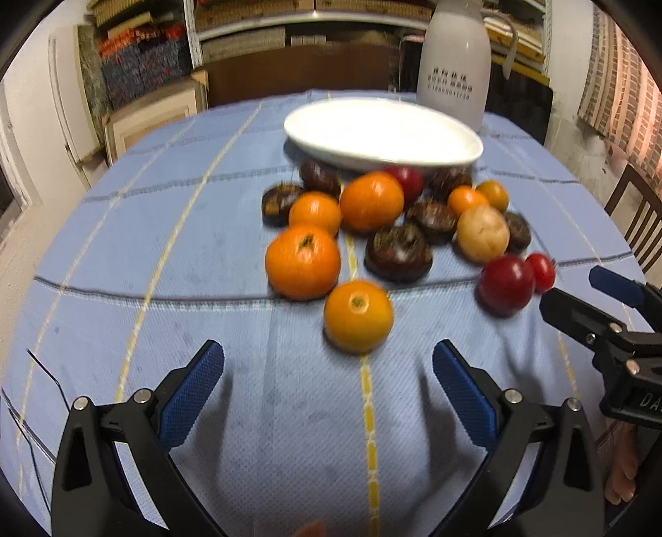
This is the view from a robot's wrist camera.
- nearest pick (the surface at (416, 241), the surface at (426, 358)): the surface at (426, 358)
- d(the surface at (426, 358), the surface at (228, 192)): 23.5cm
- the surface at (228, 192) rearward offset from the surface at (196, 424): 13.5cm
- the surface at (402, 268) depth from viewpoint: 15.2cm
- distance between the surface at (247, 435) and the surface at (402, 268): 13.1cm
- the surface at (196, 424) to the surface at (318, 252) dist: 11.9cm
